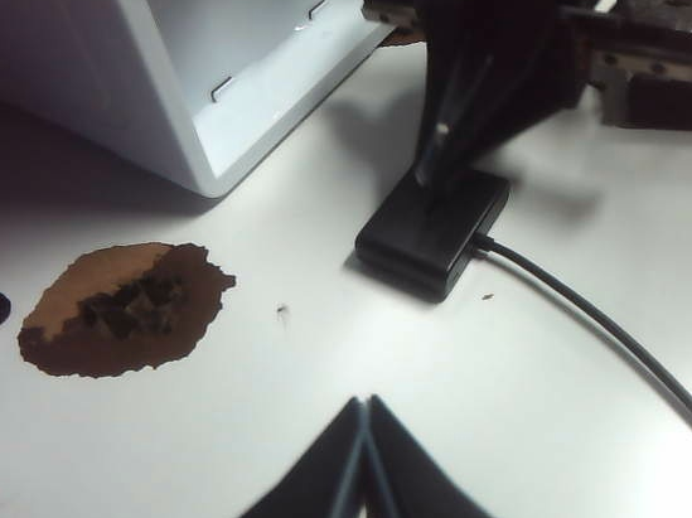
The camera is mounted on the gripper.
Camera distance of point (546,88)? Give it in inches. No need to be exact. 10 inches
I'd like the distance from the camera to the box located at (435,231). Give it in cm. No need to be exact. 26 centimetres
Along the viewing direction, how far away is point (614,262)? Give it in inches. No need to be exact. 11 inches
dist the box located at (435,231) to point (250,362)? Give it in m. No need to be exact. 0.10 metres
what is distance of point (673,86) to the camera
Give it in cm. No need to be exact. 30 centimetres
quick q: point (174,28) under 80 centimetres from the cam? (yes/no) yes
